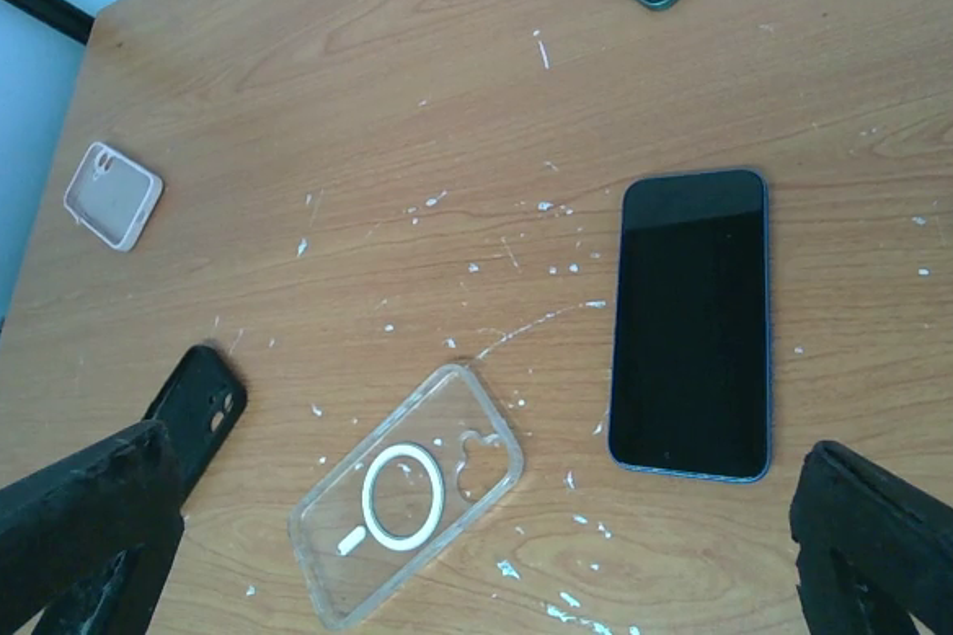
- For lining up with the case at (392, 505), which lateral direction is correct for the gripper?
= left
- Quick check: is the phone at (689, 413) more than 12 cm away from the fingertips on the gripper, as the crow flies?
= yes
